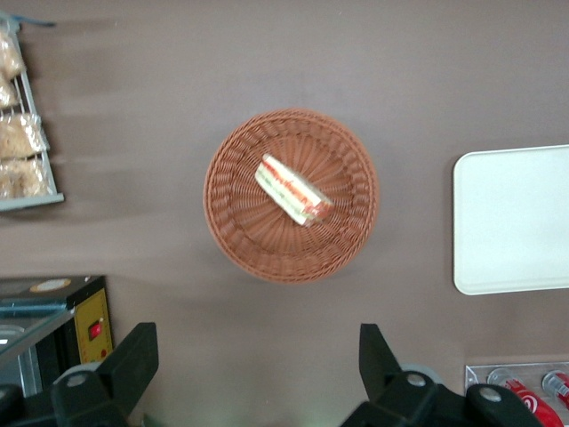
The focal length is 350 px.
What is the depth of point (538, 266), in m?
0.644
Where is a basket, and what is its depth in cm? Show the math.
Location: (259, 241)
Edge pixels: (203, 196), (378, 196)
Size in pixels = 378 − 203 = 175 px
True size ≈ 29.2 cm
Distance from the camera = focal length × true size ÷ size in pixels = 350 × 29.2 ÷ 175 = 58.4 cm
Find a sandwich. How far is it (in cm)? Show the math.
Location: (292, 189)
Edge pixels: (279, 204), (300, 177)
Size in pixels = √((300 − 279)² + (204 − 177)²) = 34 px
True size ≈ 5.4 cm
Distance from the camera = focal length × true size ÷ size in pixels = 350 × 5.4 ÷ 34 = 55.6 cm
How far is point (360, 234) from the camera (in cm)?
58.7
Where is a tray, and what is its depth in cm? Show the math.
Location: (511, 218)
Edge pixels: (510, 149), (510, 292)
Size in pixels = 292 − 149 = 143 px
True size ≈ 26.7 cm
Distance from the camera = focal length × true size ÷ size in pixels = 350 × 26.7 ÷ 143 = 65.3 cm
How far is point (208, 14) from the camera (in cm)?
58.3
